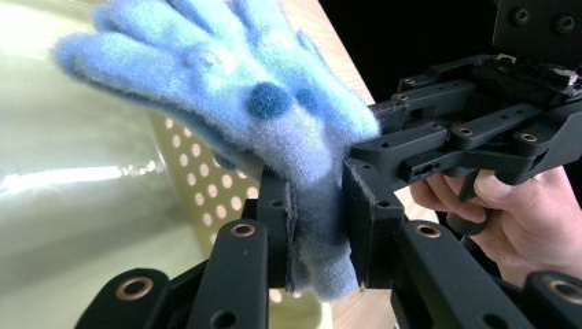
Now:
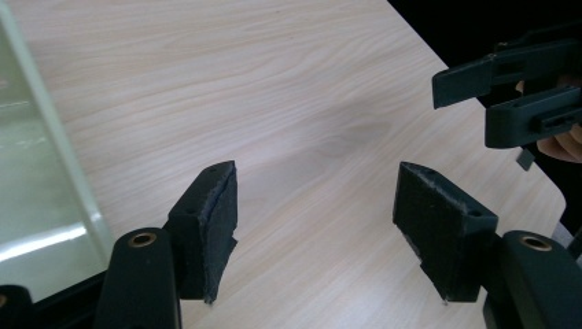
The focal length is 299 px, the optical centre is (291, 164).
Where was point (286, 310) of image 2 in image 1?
hidden
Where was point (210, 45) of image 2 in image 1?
hidden
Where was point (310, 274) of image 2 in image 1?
hidden
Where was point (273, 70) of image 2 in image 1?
hidden
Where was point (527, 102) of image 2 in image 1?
moved
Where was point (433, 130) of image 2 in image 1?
hidden
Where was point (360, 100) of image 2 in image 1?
hidden
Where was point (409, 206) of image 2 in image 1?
on the gripper
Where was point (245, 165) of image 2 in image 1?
hidden
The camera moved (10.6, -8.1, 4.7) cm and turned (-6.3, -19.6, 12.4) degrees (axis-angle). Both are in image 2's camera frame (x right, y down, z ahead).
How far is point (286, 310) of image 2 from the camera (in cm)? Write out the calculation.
In image 1: hidden, so can't triangulate
Depth by eye ≈ 22.5 cm
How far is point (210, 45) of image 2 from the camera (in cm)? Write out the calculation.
In image 1: hidden, so can't triangulate
Depth by eye ≈ 31.9 cm
